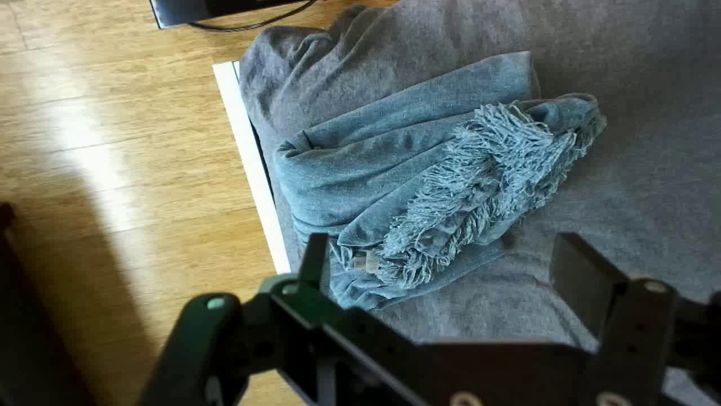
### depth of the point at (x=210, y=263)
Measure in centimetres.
142.2 cm from the camera.

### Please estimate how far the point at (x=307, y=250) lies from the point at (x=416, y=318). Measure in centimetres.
About 88.6 cm apart.

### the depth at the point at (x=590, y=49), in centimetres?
Looks like 77.6 cm.

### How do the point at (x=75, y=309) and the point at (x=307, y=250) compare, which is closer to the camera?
The point at (x=307, y=250) is closer.

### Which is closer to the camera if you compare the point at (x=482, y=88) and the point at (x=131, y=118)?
Looks like the point at (x=482, y=88).

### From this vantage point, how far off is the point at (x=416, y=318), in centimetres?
Looks like 97.9 cm.

